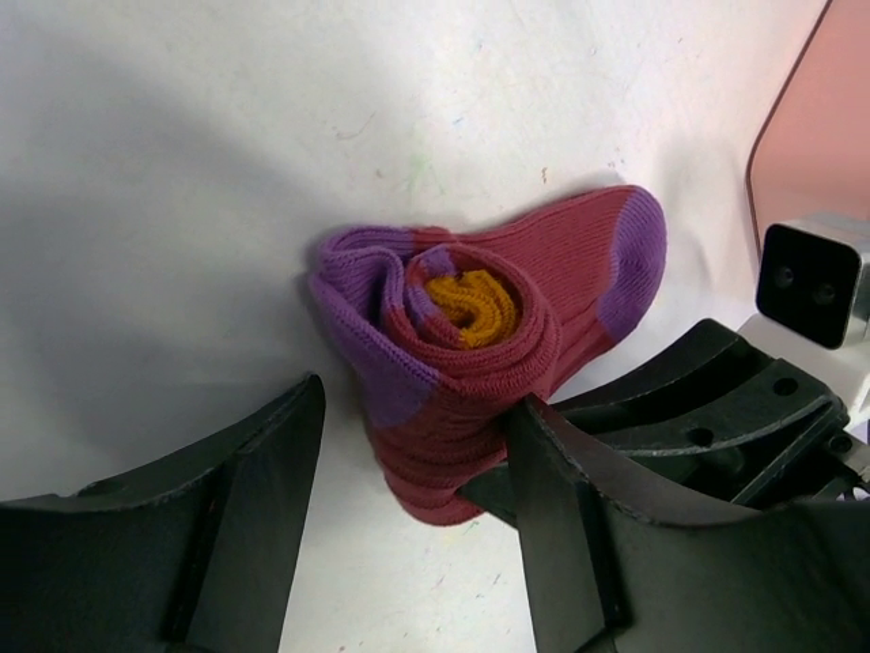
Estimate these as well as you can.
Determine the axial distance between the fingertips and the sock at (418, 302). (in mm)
13 mm
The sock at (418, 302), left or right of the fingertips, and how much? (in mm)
right 2 mm
